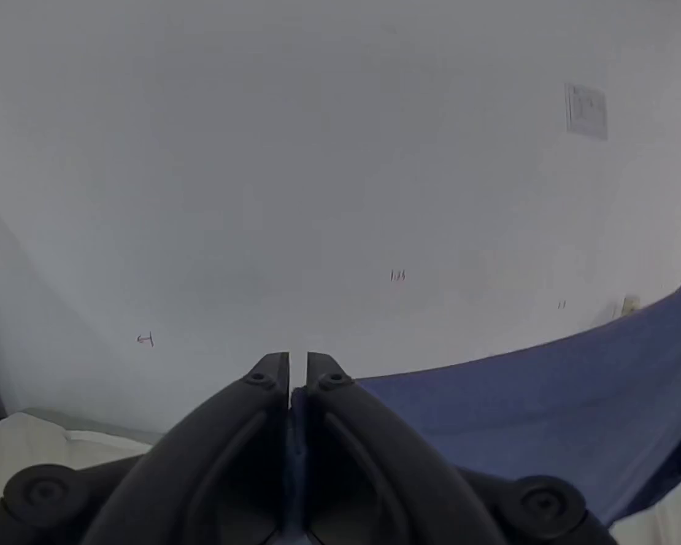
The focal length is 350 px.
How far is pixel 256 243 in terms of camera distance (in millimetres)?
795

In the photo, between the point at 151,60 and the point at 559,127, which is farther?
the point at 559,127

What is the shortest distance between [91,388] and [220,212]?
0.668 metres

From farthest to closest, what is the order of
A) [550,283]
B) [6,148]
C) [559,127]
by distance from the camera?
[550,283], [559,127], [6,148]

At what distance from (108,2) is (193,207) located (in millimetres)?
615

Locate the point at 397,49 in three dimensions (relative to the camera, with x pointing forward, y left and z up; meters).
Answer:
(0.733, -0.155, 0.542)

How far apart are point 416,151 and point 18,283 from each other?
1.161m

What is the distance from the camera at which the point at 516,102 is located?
824 mm

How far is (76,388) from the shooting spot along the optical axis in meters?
0.808

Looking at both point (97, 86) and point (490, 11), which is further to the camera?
point (490, 11)

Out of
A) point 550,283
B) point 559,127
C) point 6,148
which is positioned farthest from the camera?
point 550,283

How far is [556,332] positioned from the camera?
41.26 inches

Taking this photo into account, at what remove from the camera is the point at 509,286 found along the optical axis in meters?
0.957

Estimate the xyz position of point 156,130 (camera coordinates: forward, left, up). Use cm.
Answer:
(68.5, 42.9, 32.2)

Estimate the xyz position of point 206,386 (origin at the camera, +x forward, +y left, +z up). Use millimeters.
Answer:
(866, 349, -319)

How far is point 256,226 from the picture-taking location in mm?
785

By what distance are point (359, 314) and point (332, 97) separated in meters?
0.538

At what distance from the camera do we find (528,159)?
2.859 feet

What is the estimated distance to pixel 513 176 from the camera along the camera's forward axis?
2.868 feet

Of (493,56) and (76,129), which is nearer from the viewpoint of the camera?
(76,129)

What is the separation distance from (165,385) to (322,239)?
0.584m

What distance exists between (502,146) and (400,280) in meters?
0.460

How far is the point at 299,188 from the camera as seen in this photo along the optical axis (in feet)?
2.561
